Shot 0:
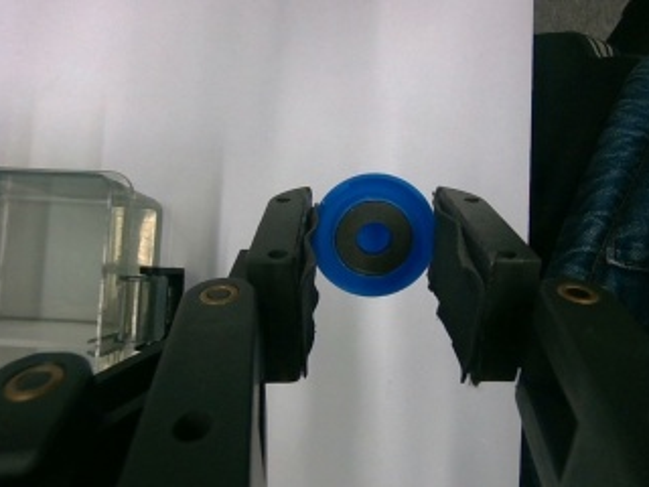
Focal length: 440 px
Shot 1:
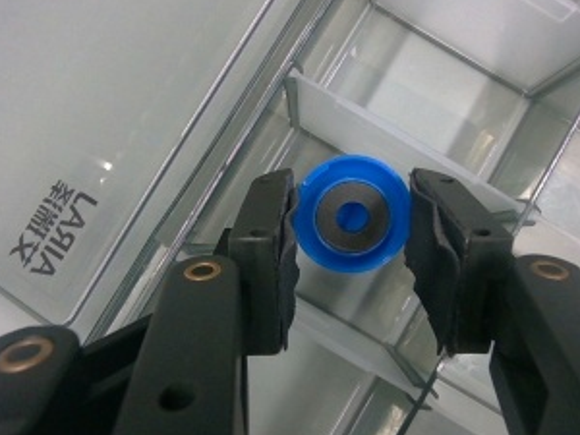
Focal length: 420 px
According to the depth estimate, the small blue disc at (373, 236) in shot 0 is 9.3 cm from the camera.
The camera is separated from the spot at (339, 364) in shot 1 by 12.9 cm.
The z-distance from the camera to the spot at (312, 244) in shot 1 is 9.5 cm.
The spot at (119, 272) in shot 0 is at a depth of 13.0 cm.
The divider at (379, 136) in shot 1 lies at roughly 9.6 cm from the camera.
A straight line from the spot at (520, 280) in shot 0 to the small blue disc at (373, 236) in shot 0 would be 3.2 cm long.
